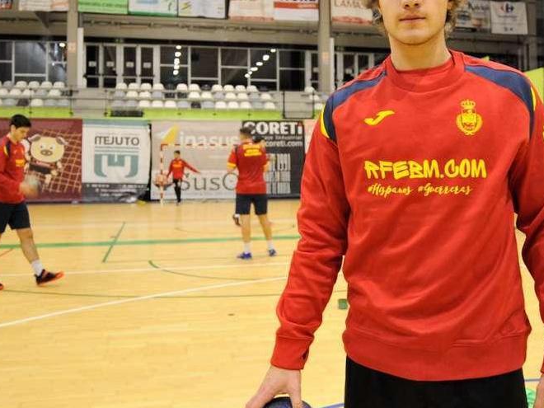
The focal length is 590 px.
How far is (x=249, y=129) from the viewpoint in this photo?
894 cm

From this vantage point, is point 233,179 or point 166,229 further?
point 233,179

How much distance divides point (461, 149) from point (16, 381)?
11.0ft

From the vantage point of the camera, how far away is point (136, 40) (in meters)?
26.4

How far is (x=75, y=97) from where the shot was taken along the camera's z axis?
72.2ft

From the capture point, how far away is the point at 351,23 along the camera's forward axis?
2401 cm

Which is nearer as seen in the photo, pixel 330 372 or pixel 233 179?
pixel 330 372

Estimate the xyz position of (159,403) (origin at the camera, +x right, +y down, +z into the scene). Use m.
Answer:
(-0.64, 1.13, 3.36)

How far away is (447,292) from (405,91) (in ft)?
1.76

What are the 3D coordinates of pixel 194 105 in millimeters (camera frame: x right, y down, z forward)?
(-3018, -3885, 23197)

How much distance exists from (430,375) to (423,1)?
0.95 m

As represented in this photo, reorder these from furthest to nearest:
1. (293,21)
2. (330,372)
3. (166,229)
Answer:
(293,21) > (166,229) > (330,372)

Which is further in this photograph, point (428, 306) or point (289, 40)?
point (289, 40)

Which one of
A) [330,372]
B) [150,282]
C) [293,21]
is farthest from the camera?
[293,21]

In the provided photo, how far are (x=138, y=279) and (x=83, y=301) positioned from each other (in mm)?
1233

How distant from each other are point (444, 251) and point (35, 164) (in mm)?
20873

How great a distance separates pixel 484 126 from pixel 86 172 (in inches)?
815

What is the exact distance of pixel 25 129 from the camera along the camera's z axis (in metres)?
6.63

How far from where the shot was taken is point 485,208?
1456 mm

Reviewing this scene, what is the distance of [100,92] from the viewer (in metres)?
22.9

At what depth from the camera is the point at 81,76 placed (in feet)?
77.4

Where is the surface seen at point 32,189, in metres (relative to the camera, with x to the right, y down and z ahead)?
(-2.64, -0.15, 6.61)

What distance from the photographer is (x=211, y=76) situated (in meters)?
27.4
